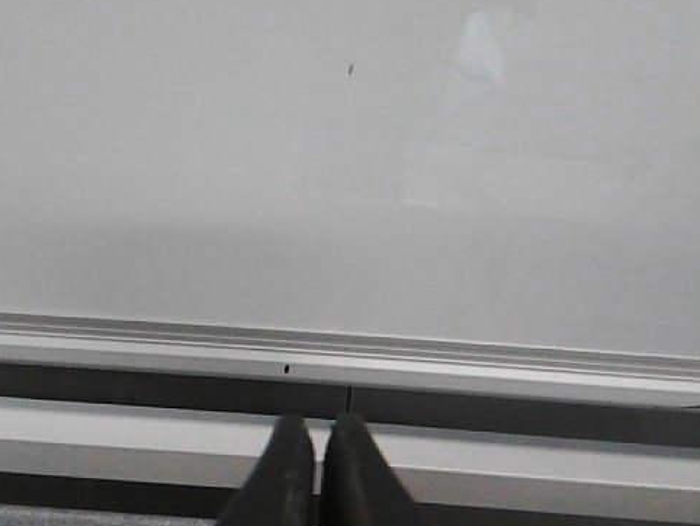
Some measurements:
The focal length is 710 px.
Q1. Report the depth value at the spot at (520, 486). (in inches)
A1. 10.2in.

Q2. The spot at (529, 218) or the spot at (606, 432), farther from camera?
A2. That would be the spot at (606, 432).

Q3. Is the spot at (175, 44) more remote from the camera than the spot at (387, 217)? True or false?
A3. false

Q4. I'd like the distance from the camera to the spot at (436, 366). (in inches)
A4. I'd say 9.1in.

